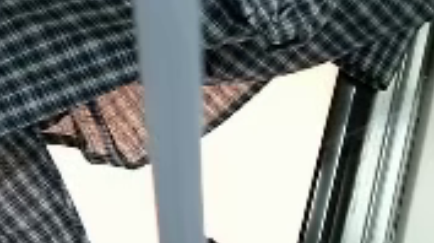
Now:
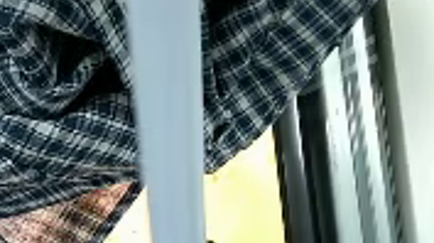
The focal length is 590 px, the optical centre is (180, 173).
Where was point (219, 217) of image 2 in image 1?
[270, 135]
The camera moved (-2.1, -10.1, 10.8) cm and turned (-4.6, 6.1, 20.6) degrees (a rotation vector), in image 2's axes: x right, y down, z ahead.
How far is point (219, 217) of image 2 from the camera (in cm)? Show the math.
Match in image 1: (270, 135)
Lens distortion: small
Without the rotation = (270, 135) rotated by (4.6, -6.1, -20.6) degrees = (181, 70)
Shift in y = 70 - 217 = -147 px
Pixels from centre = 70 - 173 = -103 px
Depth = (focal length × move down - pixels from centre × move ahead) / shift = (590 × (-10.1) - (-103) × 10.8) / (-147) = (-5959 - (-1112.4)) / (-147) = -4846.6 / (-147) = 33.0 cm
